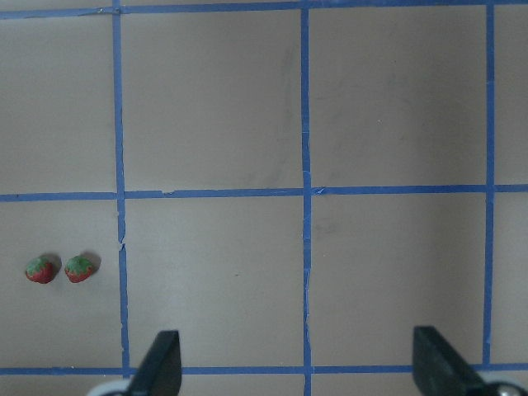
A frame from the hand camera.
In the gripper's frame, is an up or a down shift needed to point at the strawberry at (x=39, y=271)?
down

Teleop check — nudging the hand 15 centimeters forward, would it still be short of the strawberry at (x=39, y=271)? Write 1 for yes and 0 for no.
1

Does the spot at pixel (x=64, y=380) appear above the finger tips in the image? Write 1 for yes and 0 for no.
0

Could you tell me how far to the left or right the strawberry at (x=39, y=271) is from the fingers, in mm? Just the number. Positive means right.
-301

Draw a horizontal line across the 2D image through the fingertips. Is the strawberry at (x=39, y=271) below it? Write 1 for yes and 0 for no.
0

